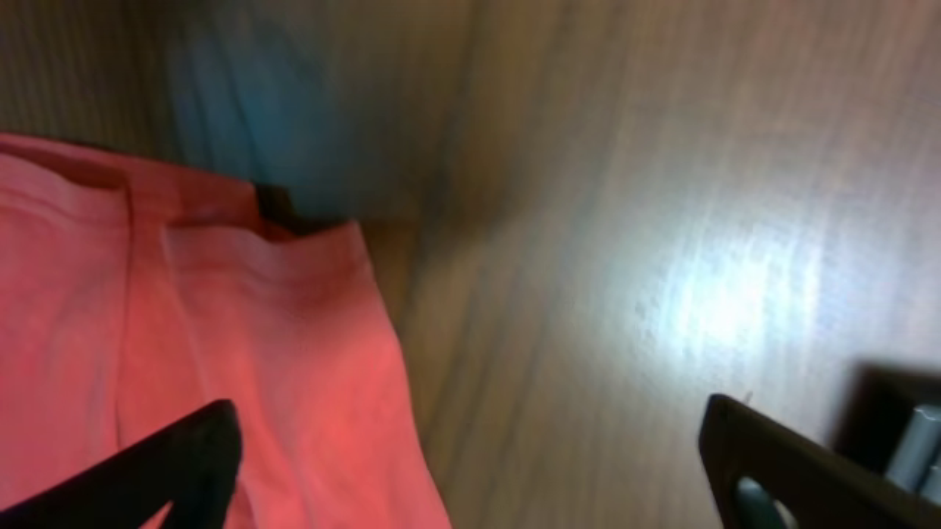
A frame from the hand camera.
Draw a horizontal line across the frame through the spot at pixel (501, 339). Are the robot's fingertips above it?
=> no
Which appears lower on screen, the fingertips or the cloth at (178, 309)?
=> the fingertips
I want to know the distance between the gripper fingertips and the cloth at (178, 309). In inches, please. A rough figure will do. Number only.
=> 6
